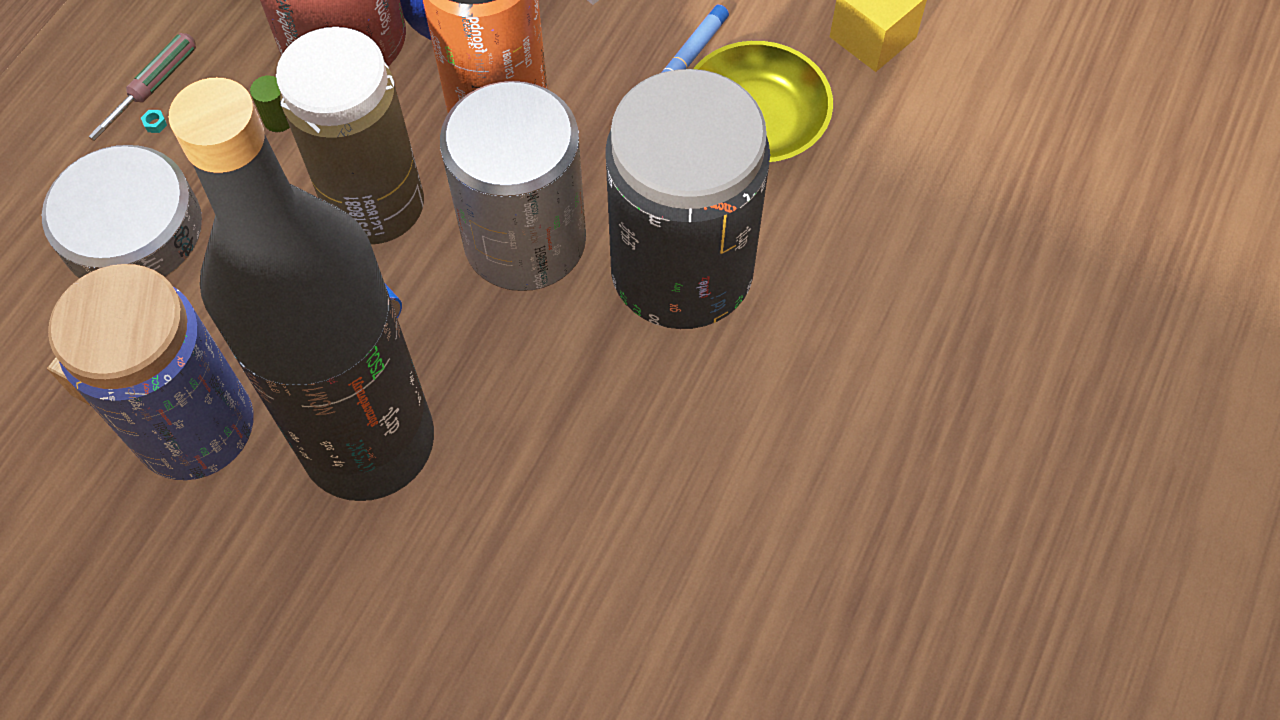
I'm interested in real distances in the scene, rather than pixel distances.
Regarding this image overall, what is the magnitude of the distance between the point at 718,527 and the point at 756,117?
0.220m

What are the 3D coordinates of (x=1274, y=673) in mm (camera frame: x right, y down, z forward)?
(328, 162, 693)

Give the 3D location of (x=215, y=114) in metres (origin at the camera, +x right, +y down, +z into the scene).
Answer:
(-0.153, -0.088, 0.483)

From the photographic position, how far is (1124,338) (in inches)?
30.67

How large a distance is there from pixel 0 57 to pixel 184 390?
1249mm

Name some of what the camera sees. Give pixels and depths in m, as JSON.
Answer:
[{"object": "jar", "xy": [685, 196], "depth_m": 0.657}, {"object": "screwdriver", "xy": [152, 77], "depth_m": 0.849}]

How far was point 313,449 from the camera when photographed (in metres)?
0.674

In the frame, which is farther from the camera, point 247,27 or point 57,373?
point 247,27

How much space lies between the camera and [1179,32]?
0.879 meters

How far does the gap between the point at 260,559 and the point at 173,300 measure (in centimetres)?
15.9

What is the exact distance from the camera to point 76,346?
632mm

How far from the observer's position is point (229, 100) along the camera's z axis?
48.5 centimetres

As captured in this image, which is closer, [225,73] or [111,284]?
[111,284]

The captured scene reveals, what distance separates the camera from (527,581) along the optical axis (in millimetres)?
716

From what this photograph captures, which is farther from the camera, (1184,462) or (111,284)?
(1184,462)

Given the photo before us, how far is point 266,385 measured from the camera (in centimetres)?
61.1

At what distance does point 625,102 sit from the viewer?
0.680 metres

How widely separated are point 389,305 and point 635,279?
0.167 meters
